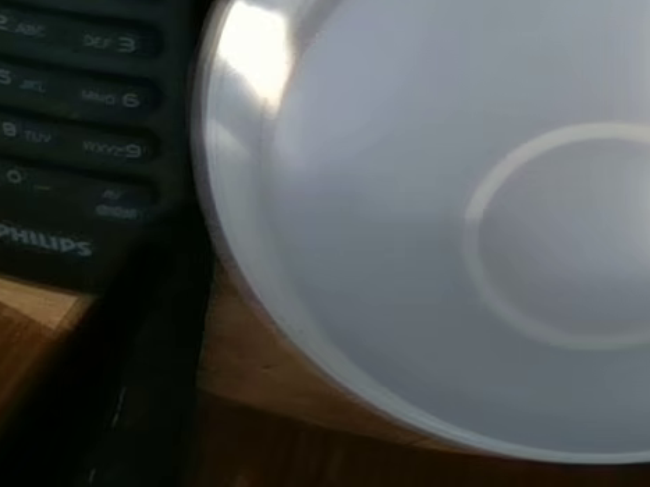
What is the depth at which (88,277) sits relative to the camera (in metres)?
0.161

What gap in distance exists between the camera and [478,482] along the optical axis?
18.9 cm

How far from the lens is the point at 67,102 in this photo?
0.137 m

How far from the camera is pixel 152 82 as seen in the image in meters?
0.134

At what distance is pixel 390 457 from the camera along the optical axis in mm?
194

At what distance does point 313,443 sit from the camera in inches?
7.65

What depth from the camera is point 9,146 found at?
0.145 metres

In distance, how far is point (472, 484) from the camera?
18.9 centimetres

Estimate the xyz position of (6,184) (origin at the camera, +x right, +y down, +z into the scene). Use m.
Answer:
(-0.051, -0.010, 0.149)

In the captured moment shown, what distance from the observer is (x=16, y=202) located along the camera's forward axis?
15.1cm

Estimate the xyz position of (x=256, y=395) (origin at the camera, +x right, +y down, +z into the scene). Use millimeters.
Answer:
(-14, 32, 197)
